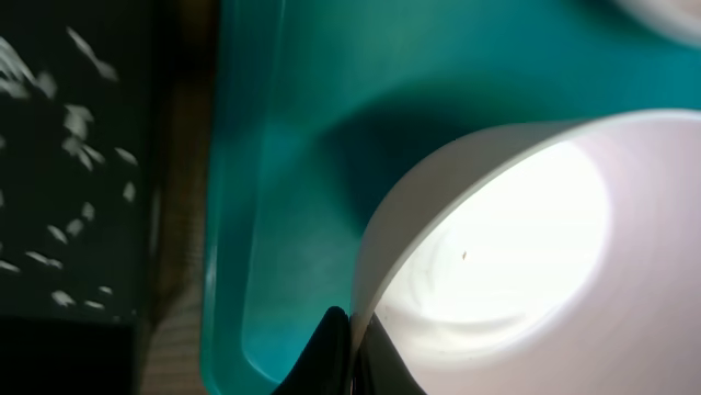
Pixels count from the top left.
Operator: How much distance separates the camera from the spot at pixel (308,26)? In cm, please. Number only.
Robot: 11.9
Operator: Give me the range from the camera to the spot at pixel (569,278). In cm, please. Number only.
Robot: 13.2
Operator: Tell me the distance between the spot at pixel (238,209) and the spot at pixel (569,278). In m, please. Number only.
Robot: 0.126
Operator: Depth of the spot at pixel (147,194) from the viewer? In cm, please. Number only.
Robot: 13.4
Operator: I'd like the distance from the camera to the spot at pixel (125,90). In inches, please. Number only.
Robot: 4.7
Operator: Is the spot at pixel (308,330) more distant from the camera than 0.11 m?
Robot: yes
